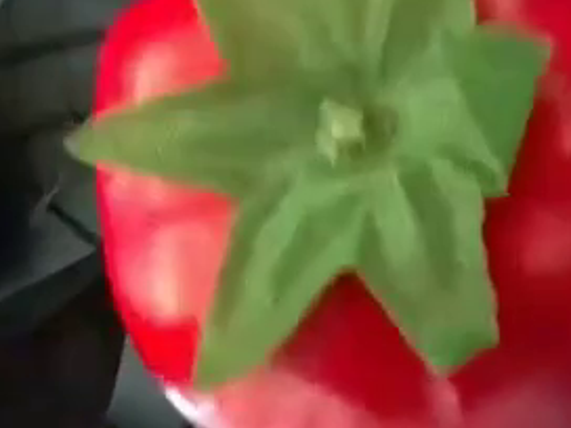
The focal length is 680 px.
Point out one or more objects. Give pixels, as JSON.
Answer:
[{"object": "green stem", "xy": [393, 173]}]

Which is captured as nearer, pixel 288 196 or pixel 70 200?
pixel 288 196

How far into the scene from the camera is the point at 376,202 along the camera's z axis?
67mm

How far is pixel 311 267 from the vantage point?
0.068 meters

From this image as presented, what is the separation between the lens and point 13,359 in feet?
0.239

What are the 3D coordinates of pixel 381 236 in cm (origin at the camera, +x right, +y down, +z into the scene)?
(0.9, 0.2, 6.6)

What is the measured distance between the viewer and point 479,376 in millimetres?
72

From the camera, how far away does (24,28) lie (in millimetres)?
136

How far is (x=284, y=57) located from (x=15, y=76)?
0.314ft

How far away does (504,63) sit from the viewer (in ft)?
0.207

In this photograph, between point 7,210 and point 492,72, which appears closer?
point 492,72

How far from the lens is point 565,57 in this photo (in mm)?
67

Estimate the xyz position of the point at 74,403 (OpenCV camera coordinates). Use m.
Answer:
(-0.026, 0.024, 0.088)

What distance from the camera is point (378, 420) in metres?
0.075

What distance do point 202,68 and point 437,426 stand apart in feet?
0.152

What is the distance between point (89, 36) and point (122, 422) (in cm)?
11.2

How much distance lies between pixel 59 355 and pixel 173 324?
0.63 inches
